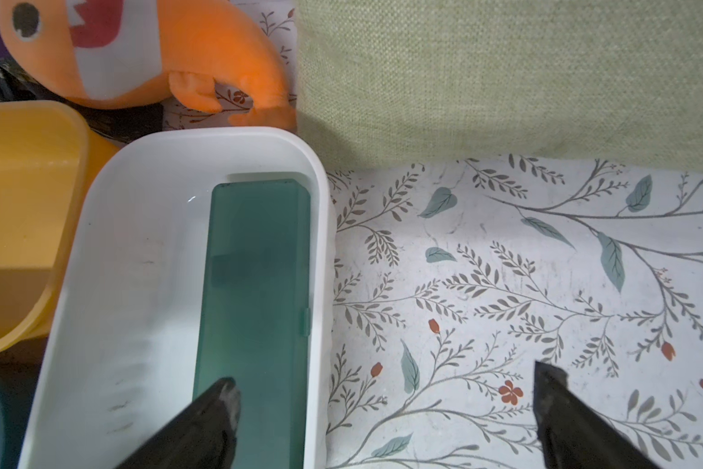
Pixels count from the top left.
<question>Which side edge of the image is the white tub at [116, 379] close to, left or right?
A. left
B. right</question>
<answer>A. left</answer>
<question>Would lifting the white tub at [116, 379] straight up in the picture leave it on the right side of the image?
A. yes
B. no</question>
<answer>B. no</answer>
